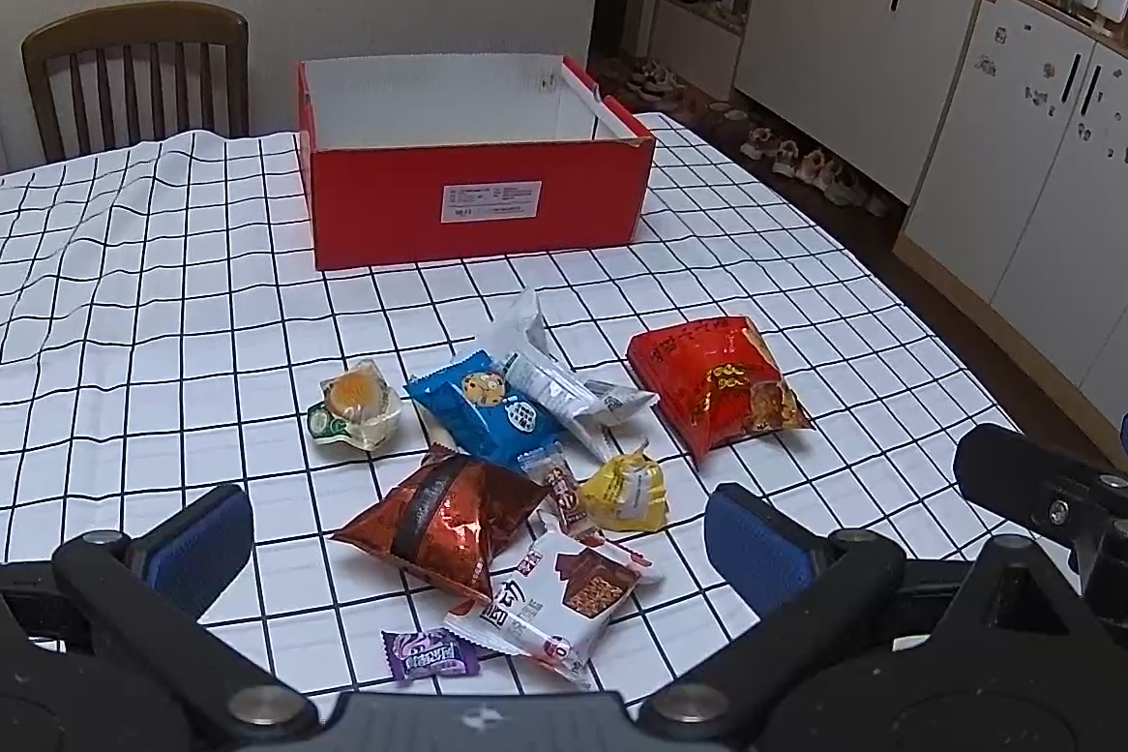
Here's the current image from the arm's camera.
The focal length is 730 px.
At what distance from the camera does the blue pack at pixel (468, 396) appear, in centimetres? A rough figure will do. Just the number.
42
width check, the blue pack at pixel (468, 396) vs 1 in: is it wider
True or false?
True
